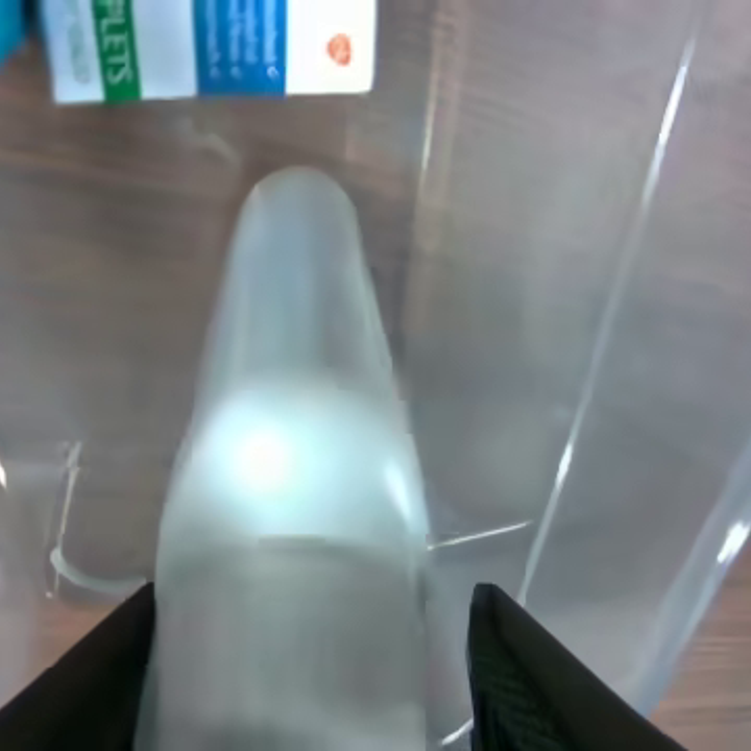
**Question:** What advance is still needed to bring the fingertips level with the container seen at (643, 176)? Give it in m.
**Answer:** 0.108 m

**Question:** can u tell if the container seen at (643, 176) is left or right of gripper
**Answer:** Right

